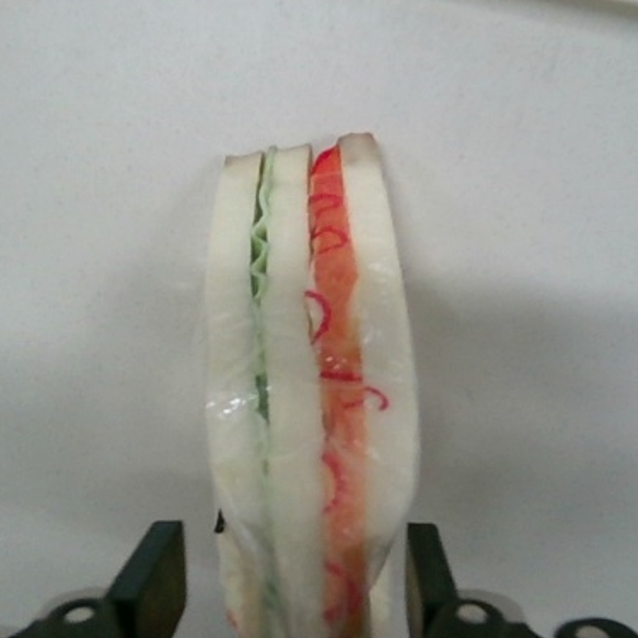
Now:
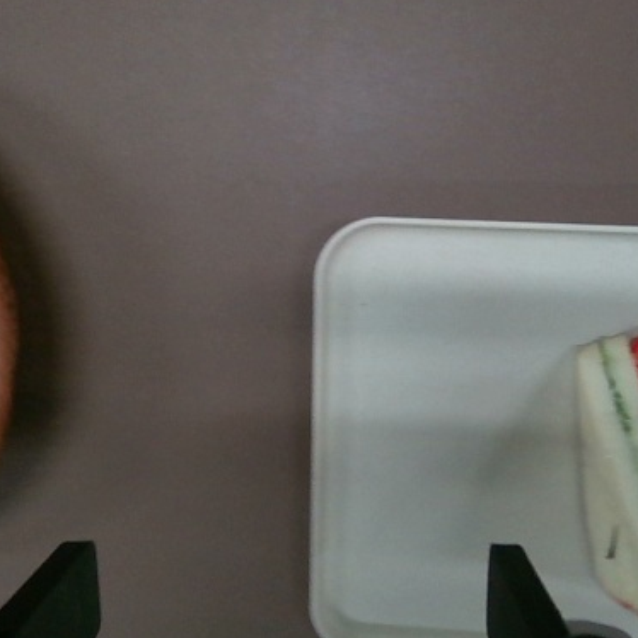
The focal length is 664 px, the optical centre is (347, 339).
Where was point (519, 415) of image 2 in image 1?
[131, 275]
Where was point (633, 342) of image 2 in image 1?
[317, 157]
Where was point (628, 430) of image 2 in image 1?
[257, 292]
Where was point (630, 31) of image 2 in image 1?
out of view
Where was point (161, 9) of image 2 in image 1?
out of view
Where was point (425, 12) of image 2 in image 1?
out of view
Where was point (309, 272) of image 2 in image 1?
out of view
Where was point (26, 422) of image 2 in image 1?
out of view
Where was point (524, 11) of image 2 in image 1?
out of view
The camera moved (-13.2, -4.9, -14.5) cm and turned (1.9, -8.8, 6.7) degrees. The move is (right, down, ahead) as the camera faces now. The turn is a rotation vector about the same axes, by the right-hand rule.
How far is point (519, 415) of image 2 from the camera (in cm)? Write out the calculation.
In image 1: (131, 275)
Lens distortion: small
Without the rotation = (131, 275) rotated by (-1.9, 8.8, -6.7) degrees = (235, 318)
Parallax in x = 235 - 519 = -284 px
Pixels from centre = 235 - 347 = -112 px
Depth = (focal length · move right - pixels from centre · move ahead) / parallax = (664 · (-13.2) - (-112) · (-14.5)) / (-284) = (-8764.8 - 1624) / (-284) = -10388.8 / (-284) = 36.6 cm
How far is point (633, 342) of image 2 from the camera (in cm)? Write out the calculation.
In image 1: (317, 157)
Lens distortion: small
Without the rotation = (317, 157) rotated by (-1.9, 8.8, -6.7) degrees = (399, 179)
Parallax in x = 399 - 633 = -234 px
Pixels from centre = 399 - 347 = 52 px
Depth = (focal length · move right - pixels from centre · move ahead) / parallax = (664 · (-13.2) - 52 · (-14.5)) / (-234) = (-8764.8 - (-754)) / (-234) = -8010.8 / (-234) = 34.2 cm
